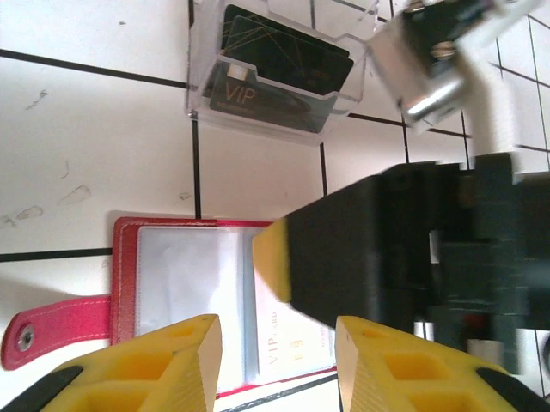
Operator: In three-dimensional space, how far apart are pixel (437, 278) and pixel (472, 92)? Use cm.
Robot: Approximately 6.6 cm
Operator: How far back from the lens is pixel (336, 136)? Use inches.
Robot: Approximately 10.7 in
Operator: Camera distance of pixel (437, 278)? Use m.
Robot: Approximately 0.115 m
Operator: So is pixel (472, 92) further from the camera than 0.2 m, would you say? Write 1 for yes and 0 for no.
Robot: 0
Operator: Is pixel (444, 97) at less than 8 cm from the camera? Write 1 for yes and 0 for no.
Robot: 0
